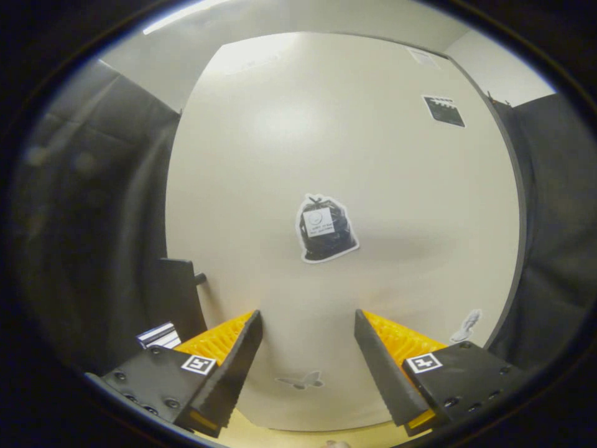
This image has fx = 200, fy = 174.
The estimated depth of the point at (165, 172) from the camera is 65 centimetres.
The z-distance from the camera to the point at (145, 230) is 58 centimetres.
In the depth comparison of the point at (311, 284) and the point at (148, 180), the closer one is the point at (311, 284).
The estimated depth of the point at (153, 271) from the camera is 59 centimetres.
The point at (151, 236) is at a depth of 60 centimetres.
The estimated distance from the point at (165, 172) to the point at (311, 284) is 79 centimetres.
